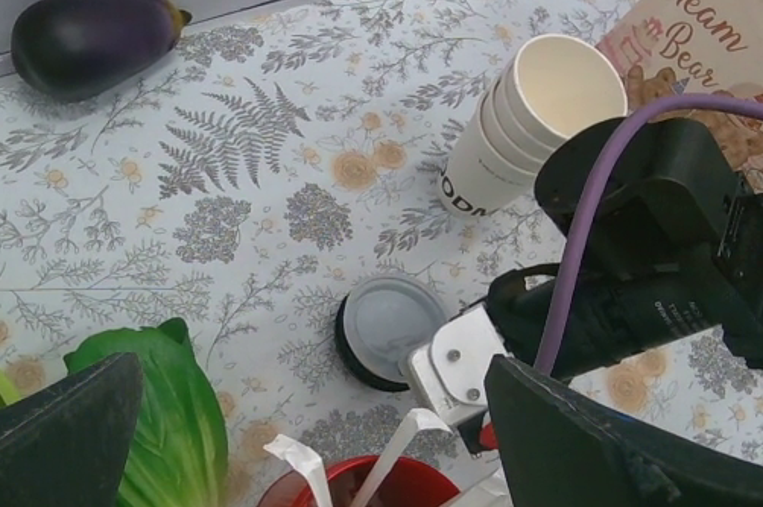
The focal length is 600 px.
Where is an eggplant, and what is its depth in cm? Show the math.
Pixel: (79, 44)
Edges: (11, 47), (174, 47)
Span in pixels = 174 - 11 = 163 px
True span ≈ 12.7 cm
Depth = focal length · true span / span in pixels = 600 · 12.7 / 163 = 46.7 cm
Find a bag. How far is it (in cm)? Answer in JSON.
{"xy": [728, 22], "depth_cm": 41.6}
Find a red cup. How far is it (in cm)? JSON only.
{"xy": [414, 488], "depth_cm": 34.3}
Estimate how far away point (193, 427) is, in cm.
38.4
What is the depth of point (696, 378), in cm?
55.4
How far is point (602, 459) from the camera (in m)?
0.09
